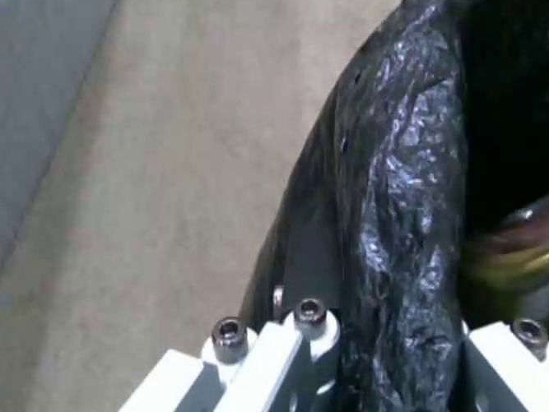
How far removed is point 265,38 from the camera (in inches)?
27.03

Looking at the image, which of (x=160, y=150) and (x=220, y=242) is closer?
(x=220, y=242)

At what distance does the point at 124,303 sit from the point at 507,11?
48.8 centimetres

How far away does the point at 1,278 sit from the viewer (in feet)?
1.80

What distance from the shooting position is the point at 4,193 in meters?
0.54

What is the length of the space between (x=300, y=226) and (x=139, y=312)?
434mm

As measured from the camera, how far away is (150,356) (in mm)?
483

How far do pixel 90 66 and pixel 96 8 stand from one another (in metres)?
0.07

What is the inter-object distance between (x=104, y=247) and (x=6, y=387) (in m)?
0.15

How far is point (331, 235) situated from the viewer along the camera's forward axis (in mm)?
110

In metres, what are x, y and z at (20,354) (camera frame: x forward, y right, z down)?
(0.504, -0.296, 0.132)

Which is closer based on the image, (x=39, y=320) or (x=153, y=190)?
(x=39, y=320)

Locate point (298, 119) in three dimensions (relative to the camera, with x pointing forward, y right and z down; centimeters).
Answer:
(60.5, 3.7, -9.7)

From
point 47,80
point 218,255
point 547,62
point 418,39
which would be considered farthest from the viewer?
point 47,80

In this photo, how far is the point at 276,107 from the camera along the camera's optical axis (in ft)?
2.03

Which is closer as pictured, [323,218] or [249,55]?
[323,218]

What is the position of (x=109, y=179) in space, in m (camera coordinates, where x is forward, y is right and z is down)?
(0.599, -0.231, -0.028)

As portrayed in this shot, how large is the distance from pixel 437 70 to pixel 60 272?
1.805 ft

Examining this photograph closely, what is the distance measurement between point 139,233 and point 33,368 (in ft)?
0.54

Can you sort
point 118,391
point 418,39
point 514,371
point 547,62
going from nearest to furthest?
point 514,371 < point 418,39 < point 547,62 < point 118,391

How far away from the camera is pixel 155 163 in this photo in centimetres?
60.3

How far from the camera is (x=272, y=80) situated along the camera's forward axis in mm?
644

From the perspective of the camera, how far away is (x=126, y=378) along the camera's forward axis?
477 millimetres
